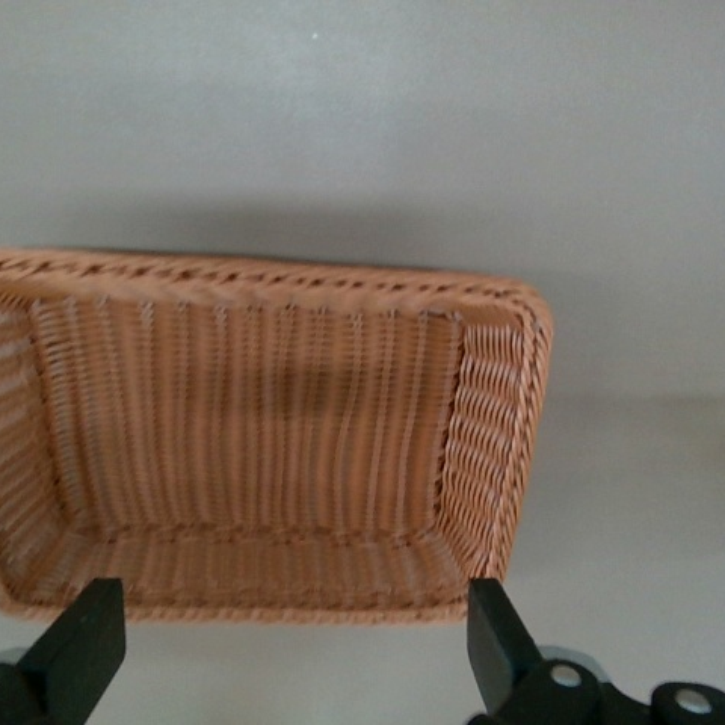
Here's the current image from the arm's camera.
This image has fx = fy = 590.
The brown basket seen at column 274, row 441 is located 24.3 centimeters from the end effector's fingertips.
